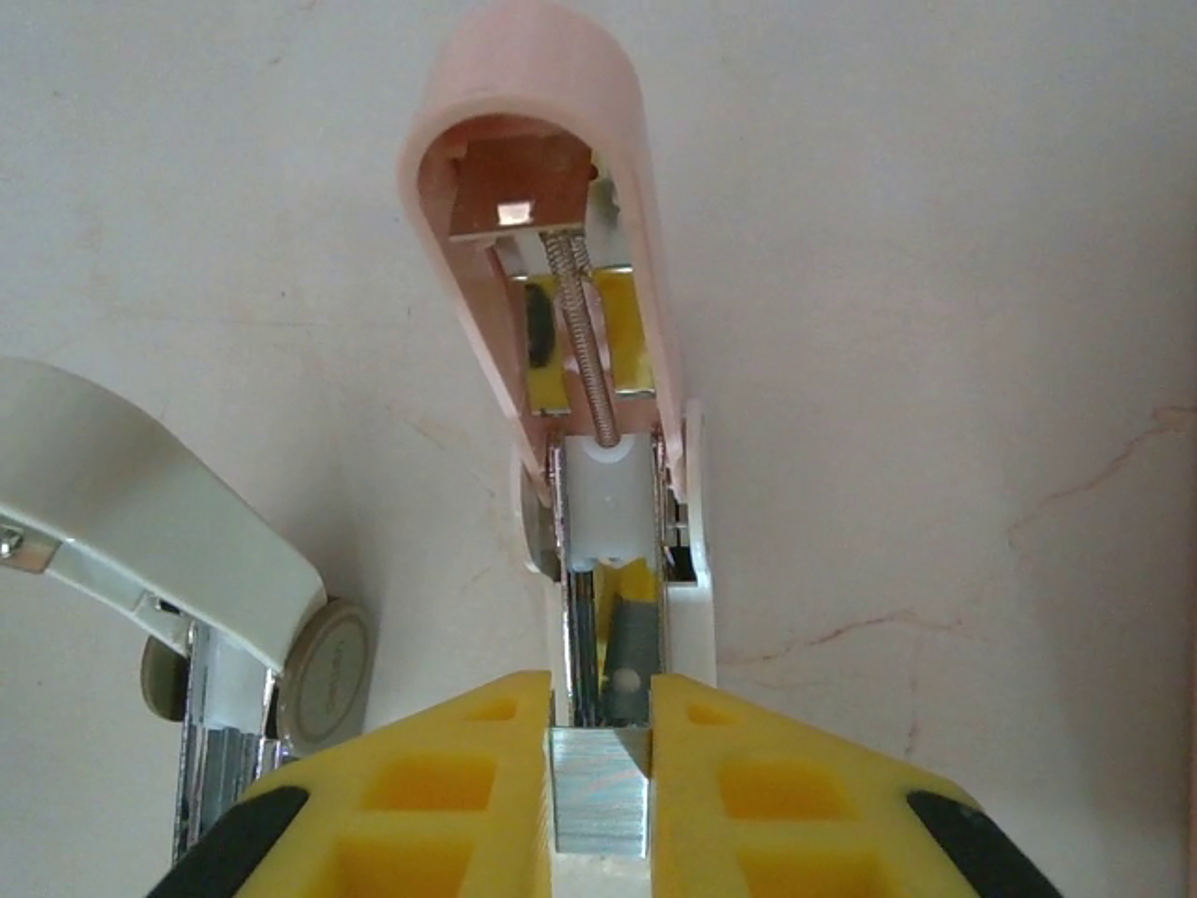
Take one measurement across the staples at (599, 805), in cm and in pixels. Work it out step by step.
Actual size ~ 1.6 cm
Edge pixels: (599, 728), (599, 855)
Size in the image = 855 - 728 = 127 px
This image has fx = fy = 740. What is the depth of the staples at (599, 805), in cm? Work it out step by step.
Depth = focal length * actual size / size in the image = 740 * 1.6 / 127 = 9.3 cm
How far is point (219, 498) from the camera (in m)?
0.091
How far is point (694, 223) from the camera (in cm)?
12.6
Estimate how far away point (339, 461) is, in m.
0.137
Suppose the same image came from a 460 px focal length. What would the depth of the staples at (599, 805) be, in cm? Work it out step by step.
Depth = focal length * actual size / size in the image = 460 * 1.6 / 127 = 5.8 cm
